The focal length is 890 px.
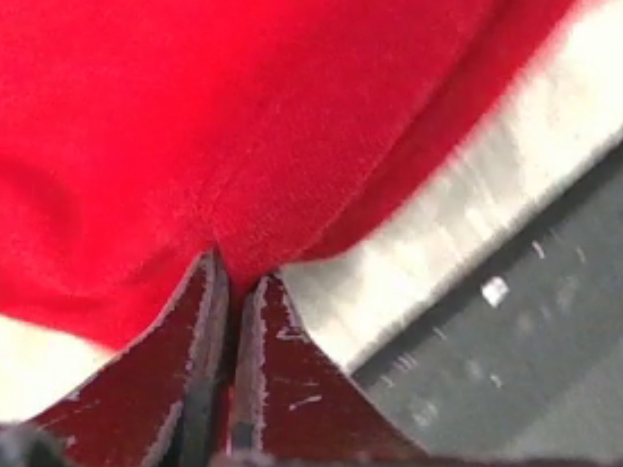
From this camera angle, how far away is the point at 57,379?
19.2 centimetres

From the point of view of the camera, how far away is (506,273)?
0.204 metres

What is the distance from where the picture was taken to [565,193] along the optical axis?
201 mm

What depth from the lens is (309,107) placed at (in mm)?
172

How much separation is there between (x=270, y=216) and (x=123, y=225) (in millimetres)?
29

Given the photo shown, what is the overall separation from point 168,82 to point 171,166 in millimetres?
16

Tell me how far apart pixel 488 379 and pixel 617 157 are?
0.059 m

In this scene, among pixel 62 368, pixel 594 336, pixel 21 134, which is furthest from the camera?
pixel 594 336

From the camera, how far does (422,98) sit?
0.574 ft

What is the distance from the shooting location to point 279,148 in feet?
0.566

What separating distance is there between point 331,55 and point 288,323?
0.074 metres

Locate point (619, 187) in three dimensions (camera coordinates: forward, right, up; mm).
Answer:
(202, 69, 11)

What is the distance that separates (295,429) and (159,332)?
3.2cm

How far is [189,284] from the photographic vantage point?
0.128m

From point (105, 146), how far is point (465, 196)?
0.079 m

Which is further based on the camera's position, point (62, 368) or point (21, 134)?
point (62, 368)

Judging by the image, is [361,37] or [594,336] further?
[594,336]

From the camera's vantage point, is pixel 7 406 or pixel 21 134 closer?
pixel 21 134

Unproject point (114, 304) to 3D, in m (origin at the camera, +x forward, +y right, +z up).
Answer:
(0.181, -0.040, -0.014)

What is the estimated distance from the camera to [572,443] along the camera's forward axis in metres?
0.221

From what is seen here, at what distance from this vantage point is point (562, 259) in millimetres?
205

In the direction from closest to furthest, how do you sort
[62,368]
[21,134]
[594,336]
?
[21,134] → [62,368] → [594,336]

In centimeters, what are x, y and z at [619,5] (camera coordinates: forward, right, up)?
(18.9, 6.6, 4.9)
